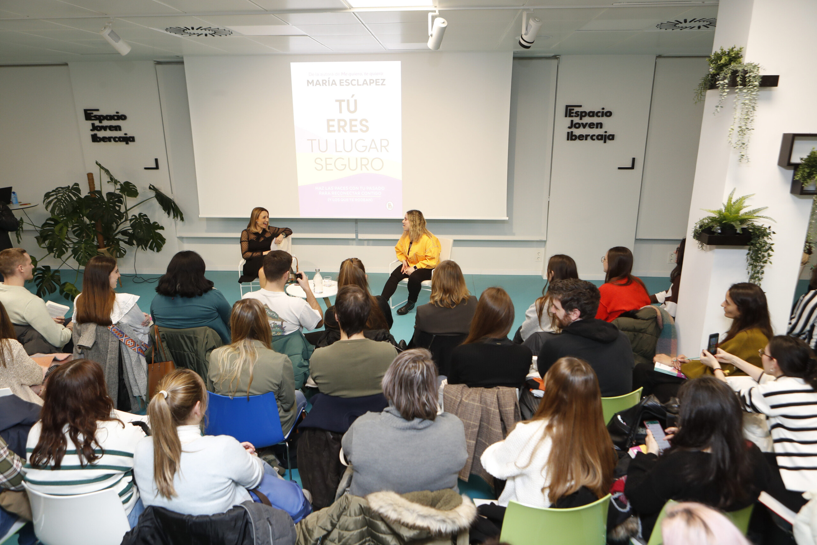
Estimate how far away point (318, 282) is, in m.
4.789
